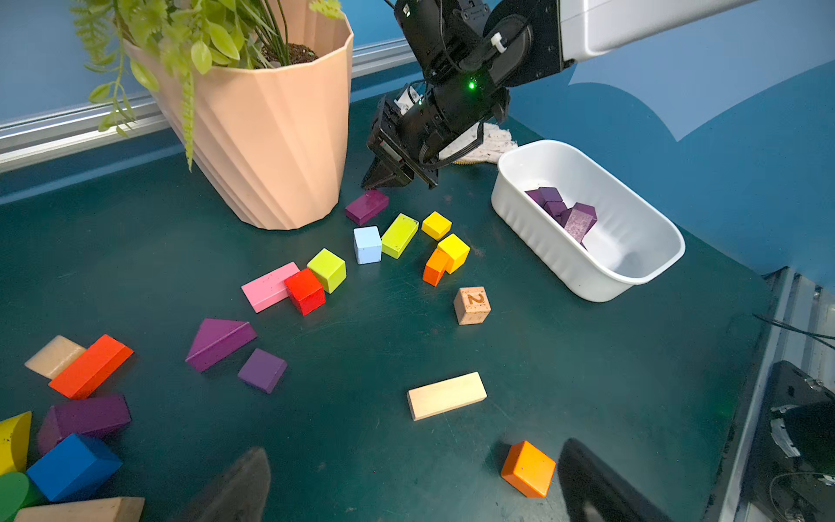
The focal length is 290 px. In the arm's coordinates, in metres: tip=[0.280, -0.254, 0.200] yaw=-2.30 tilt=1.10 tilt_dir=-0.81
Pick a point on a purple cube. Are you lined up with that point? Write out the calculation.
Purple cube: pixel (262, 369)
Going straight down, the gripper lands at: (379, 487)
Offset right in the image: about -0.112 m
Offset up in the image: about 0.084 m
Image right, in the arm's axes = (cos(yaw), sin(yaw)) = (cos(-2.30), sin(-2.30)) = (-0.666, -0.746)
Image up, in the arm's axes = (-sin(yaw), cos(yaw)) = (0.746, -0.666)
Move = offset right * image right + offset up * image up = -0.112 * (-0.666, -0.746) + 0.084 * (0.746, -0.666) = (0.137, 0.028) m
Goal = tip + move = (0.280, -0.254) + (0.137, 0.028) = (0.417, -0.226) m
Length of the move = sqrt(0.137^2 + 0.028^2) = 0.140 m
Lined up (within 0.02 m)? 0.140 >= 0.02, so no
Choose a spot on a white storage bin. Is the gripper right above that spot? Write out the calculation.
White storage bin: pixel (588, 289)
Going straight down, the gripper lands at: (379, 487)
Offset right in the image: about 0.244 m
Offset up in the image: about 0.190 m
Image right, in the arm's axes = (cos(yaw), sin(yaw)) = (cos(-2.30), sin(-2.30)) = (-0.666, -0.746)
Image up, in the arm's axes = (-sin(yaw), cos(yaw)) = (0.746, -0.666)
Move = offset right * image right + offset up * image up = 0.244 * (-0.666, -0.746) + 0.190 * (0.746, -0.666) = (-0.021, -0.309) m
Goal = tip + move = (0.280, -0.254) + (-0.021, -0.309) = (0.259, -0.563) m
Length of the move = sqrt((-0.021)^2 + (-0.309)^2) = 0.310 m
Lined up (within 0.02 m)? 0.310 >= 0.02, so no
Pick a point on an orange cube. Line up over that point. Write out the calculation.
Orange cube: pixel (528, 469)
Going straight down, the gripper lands at: (379, 487)
Offset right in the image: about 0.121 m
Offset up in the image: about 0.010 m
Image right, in the arm's axes = (cos(yaw), sin(yaw)) = (cos(-2.30), sin(-2.30)) = (-0.666, -0.746)
Image up, in the arm's axes = (-sin(yaw), cos(yaw)) = (0.746, -0.666)
Move = offset right * image right + offset up * image up = 0.121 * (-0.666, -0.746) + 0.010 * (0.746, -0.666) = (-0.073, -0.097) m
Goal = tip + move = (0.280, -0.254) + (-0.073, -0.097) = (0.207, -0.351) m
Length of the move = sqrt((-0.073)^2 + (-0.097)^2) = 0.121 m
Already lined up (within 0.02 m)? 0.121 >= 0.02, so no
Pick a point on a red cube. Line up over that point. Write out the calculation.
Red cube: pixel (305, 290)
Going straight down, the gripper lands at: (379, 487)
Offset right in the image: about -0.086 m
Offset up in the image: about 0.155 m
Image right, in the arm's axes = (cos(yaw), sin(yaw)) = (cos(-2.30), sin(-2.30)) = (-0.666, -0.746)
Image up, in the arm's axes = (-sin(yaw), cos(yaw)) = (0.746, -0.666)
Move = offset right * image right + offset up * image up = -0.086 * (-0.666, -0.746) + 0.155 * (0.746, -0.666) = (0.173, -0.039) m
Goal = tip + move = (0.280, -0.254) + (0.173, -0.039) = (0.453, -0.293) m
Length of the move = sqrt(0.173^2 + (-0.039)^2) = 0.177 m
Already lined up (within 0.02 m)? 0.177 >= 0.02, so no
